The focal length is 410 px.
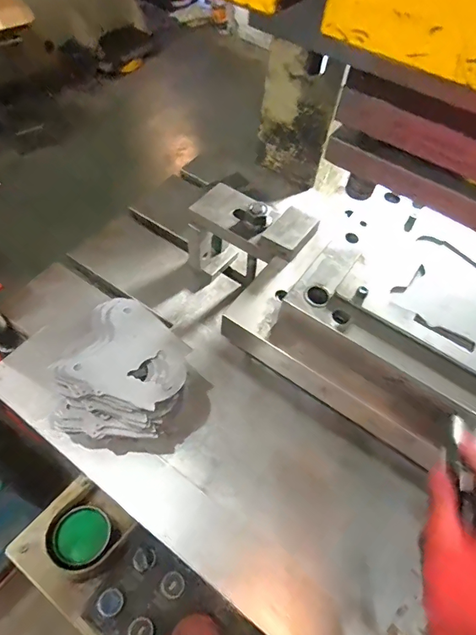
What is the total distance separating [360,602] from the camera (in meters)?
0.479

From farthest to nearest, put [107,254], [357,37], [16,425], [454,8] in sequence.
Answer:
1. [16,425]
2. [107,254]
3. [357,37]
4. [454,8]

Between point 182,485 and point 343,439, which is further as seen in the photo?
point 343,439

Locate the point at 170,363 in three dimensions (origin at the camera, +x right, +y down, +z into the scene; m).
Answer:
(-0.084, 0.057, 0.510)

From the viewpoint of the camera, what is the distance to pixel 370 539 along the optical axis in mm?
514

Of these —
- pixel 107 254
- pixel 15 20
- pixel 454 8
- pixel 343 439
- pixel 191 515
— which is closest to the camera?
pixel 454 8

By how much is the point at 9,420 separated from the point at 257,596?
984 mm

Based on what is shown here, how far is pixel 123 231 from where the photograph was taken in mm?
785

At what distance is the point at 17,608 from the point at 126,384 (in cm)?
96.6

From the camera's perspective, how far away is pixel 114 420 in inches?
19.33

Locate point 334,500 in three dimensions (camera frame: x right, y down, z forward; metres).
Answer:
(0.129, 0.244, 0.547)

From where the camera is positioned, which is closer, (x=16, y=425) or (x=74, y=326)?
(x=74, y=326)

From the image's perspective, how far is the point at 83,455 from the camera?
53.4 cm

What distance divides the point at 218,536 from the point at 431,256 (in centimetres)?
44.1

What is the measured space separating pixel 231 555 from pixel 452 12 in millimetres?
547

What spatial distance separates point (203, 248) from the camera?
681mm

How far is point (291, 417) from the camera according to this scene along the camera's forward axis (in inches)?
23.67

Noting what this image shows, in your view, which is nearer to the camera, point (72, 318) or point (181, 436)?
point (181, 436)

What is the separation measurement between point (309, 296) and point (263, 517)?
294 millimetres

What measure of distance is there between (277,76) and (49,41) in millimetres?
2163

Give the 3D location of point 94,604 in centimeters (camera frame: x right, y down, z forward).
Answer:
(-17.6, 35.2, 50.2)

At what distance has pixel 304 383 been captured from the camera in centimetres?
49.5

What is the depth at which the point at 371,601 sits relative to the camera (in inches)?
18.84
